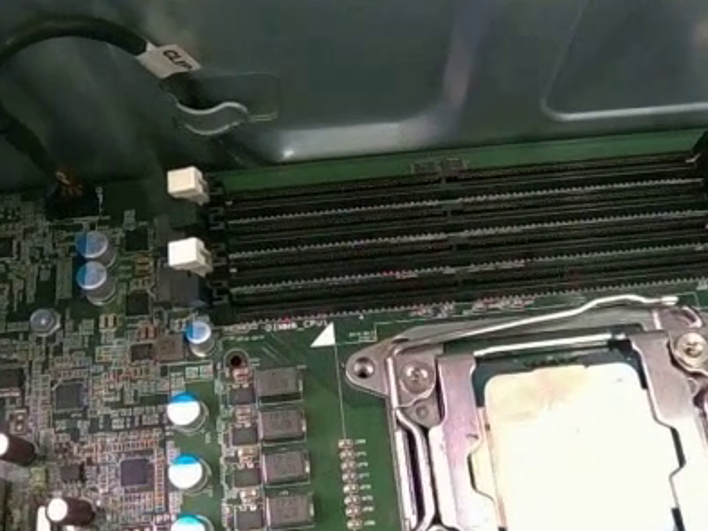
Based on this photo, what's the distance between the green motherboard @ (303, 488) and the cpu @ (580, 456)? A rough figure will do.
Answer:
7 cm
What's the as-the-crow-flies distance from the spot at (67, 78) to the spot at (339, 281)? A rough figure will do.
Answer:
8 cm
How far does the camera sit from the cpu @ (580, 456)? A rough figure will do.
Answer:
17 cm
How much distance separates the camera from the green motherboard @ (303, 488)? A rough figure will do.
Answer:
17 cm
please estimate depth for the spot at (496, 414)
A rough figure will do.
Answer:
17 cm
